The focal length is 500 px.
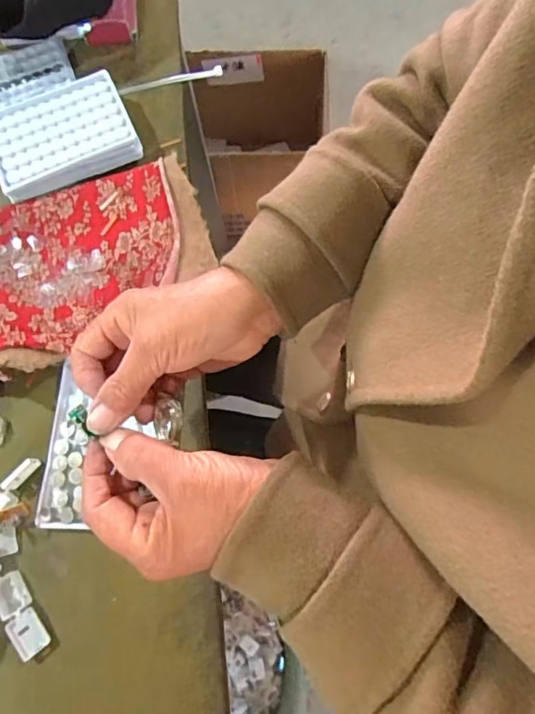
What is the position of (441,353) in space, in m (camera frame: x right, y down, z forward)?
(0.082, -0.003, 0.239)

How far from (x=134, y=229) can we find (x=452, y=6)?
1577mm

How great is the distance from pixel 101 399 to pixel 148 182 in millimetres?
232

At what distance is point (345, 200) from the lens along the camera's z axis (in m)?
0.288

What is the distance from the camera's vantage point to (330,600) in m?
0.248

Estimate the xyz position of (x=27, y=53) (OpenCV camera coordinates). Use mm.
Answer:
(-253, -321, 491)

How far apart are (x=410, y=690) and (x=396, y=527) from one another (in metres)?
0.068

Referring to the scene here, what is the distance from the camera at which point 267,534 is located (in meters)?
0.258

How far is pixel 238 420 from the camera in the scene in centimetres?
65.4

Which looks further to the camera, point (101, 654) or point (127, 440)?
point (101, 654)

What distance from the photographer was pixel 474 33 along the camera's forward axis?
0.256 meters

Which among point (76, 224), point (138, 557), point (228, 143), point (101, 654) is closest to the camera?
point (138, 557)

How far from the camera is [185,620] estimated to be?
0.371 metres

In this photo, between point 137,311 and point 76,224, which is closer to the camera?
point 137,311

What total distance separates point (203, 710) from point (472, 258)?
0.329 metres

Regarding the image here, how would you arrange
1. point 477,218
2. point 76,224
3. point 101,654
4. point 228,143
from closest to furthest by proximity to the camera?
1. point 477,218
2. point 101,654
3. point 76,224
4. point 228,143

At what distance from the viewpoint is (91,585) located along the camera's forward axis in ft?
1.235

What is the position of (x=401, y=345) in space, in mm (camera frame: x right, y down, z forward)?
(70, -7, 262)

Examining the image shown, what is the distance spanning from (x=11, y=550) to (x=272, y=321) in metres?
0.261

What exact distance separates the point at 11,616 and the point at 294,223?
0.327 m

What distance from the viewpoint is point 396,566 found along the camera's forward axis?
0.843 ft

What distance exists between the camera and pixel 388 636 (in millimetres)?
249
